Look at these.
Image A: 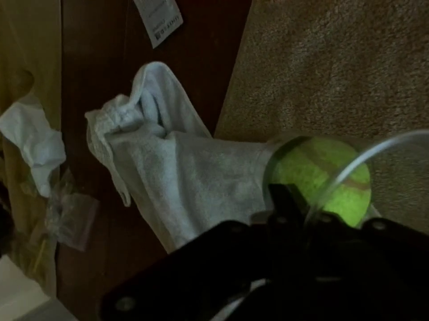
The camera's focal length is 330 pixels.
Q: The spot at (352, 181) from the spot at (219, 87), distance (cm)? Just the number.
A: 26.6
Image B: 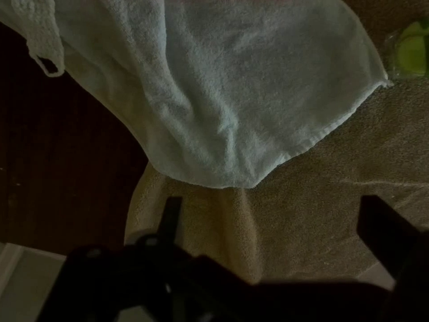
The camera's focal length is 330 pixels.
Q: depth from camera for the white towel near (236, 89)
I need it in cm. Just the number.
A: 43.1
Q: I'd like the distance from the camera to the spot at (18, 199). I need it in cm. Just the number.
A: 60.9
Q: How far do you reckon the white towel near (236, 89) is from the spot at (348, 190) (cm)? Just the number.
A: 28.9
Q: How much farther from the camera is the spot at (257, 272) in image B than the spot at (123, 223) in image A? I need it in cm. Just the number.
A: 12.6
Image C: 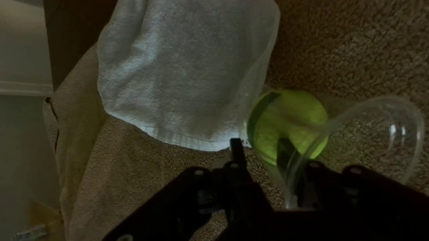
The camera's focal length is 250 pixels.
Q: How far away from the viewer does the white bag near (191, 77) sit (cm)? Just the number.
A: 31.8
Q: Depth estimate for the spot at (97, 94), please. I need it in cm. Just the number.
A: 51.3
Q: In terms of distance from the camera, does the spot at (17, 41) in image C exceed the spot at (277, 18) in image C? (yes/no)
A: yes
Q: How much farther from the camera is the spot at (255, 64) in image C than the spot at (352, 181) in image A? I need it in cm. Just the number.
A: 7.4
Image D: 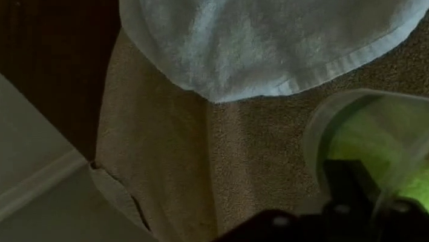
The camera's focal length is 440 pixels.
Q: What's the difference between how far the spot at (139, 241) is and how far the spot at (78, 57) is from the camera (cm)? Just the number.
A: 142.8
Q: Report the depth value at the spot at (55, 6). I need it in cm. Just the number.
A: 63.7
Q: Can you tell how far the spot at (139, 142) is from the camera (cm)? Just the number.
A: 65.5
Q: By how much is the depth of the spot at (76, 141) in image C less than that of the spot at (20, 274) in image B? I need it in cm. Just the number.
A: 132.9
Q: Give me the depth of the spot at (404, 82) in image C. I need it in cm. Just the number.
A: 18.0
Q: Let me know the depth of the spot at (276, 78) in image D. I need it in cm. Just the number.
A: 41.5
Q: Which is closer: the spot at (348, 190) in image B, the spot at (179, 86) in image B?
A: spot at (179, 86) in image B
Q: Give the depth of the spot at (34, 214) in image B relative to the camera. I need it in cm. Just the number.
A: 63.8
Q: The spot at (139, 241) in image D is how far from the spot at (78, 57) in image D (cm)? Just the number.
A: 157.5
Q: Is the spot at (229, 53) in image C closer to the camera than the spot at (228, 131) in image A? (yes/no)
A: yes
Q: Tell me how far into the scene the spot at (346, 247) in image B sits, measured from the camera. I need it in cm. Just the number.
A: 69.8
